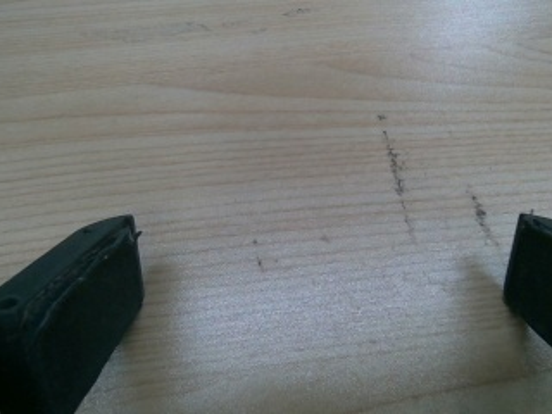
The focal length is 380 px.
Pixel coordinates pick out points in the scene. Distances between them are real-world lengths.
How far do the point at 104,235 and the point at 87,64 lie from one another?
93 millimetres

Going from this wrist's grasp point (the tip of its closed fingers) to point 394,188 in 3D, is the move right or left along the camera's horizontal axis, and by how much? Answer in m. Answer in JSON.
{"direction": "right", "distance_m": 0.023}

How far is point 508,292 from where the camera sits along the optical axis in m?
0.093

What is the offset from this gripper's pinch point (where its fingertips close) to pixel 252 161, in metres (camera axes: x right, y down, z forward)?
(-0.019, -0.022, 0.003)

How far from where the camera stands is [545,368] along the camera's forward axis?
0.087 m

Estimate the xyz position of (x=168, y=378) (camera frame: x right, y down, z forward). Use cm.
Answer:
(-2.6, 4.1, 8.9)

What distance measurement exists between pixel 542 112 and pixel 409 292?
79 mm

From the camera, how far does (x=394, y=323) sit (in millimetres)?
93

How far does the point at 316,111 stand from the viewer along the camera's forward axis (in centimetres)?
12.5

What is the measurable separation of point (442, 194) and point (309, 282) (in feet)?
0.156

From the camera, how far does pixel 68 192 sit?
11.4cm

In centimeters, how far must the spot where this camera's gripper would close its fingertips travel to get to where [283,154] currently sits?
2.6

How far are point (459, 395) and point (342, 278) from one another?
0.124 ft

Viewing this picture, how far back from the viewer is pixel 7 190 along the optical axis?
0.115 metres

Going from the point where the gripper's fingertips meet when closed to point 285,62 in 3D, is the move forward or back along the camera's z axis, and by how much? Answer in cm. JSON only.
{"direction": "forward", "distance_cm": 2.2}

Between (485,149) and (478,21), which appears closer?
(485,149)

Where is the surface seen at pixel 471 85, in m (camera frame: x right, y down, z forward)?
(0.068, -0.042, 0.127)

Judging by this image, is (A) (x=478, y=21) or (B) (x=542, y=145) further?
(A) (x=478, y=21)

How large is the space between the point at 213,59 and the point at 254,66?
16 millimetres

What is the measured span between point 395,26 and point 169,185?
10.4 cm

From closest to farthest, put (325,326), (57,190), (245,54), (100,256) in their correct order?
(100,256), (325,326), (57,190), (245,54)

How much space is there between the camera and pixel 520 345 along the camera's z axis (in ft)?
0.294

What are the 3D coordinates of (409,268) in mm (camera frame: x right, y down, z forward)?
(36, 16, 99)

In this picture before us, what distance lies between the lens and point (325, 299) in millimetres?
96

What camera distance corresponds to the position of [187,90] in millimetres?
131

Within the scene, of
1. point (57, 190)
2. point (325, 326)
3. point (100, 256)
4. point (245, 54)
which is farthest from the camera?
point (245, 54)

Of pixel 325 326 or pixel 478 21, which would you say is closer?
pixel 325 326
